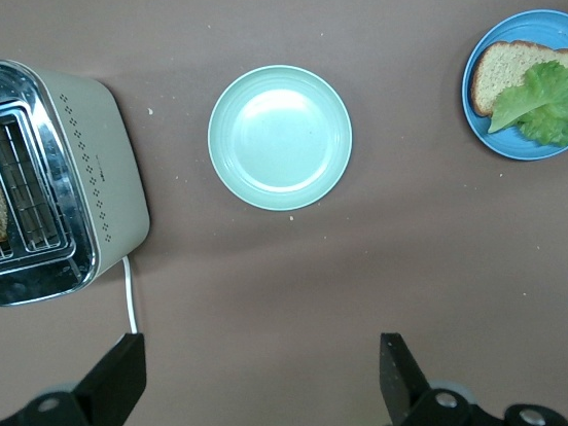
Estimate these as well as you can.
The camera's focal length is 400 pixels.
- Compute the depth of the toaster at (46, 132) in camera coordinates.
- 15.4 in
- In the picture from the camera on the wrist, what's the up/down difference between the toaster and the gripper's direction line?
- up: 3.9 in
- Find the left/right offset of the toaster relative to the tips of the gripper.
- left: 9.1 in
